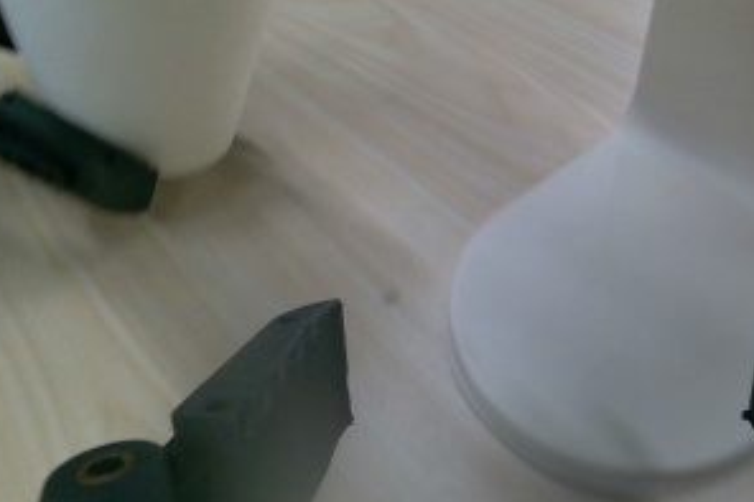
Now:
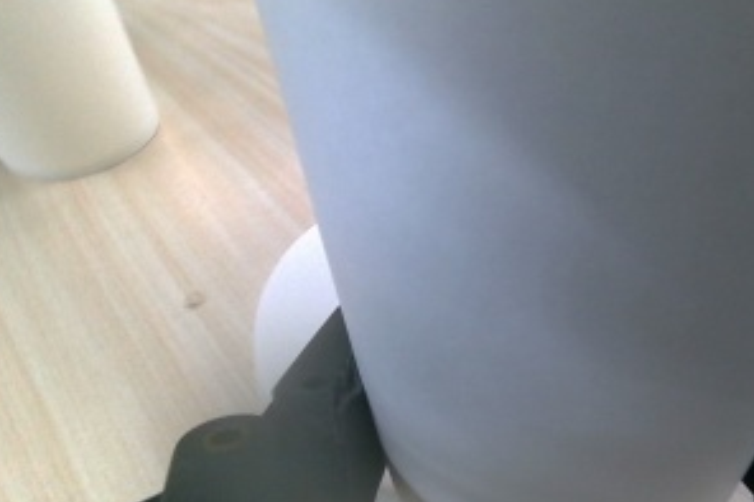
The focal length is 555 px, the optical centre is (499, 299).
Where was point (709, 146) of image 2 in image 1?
out of view
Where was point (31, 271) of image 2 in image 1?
[229, 272]
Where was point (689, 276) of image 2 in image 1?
out of view
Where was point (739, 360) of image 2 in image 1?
out of view
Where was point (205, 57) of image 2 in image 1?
[328, 59]
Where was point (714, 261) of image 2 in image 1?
out of view
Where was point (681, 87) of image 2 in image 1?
out of view
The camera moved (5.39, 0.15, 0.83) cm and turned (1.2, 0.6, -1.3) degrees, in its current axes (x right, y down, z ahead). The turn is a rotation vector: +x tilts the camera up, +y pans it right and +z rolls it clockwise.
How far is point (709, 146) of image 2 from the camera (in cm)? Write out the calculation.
Match in image 1: out of view, so can't triangulate
Depth ~ 3.4 cm
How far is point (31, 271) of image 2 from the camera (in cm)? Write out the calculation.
Match in image 1: (229, 272)
Lens distortion: small
Corrected for the turn = (229, 272) rotated by (-1.2, -0.6, 1.3) degrees = (223, 277)
Disparity in x = 223 - 31 = 192 px
Pixels from centre = 223 - 499 = -276 px
Depth = (focal length * move right - pixels from centre * move ahead) / disparity = (555 * 5.39 - (-276) * 0.83) / 192 = (2991.45 - (-229.08)) / 192 = 3220.53 / 192 = 16.8 cm
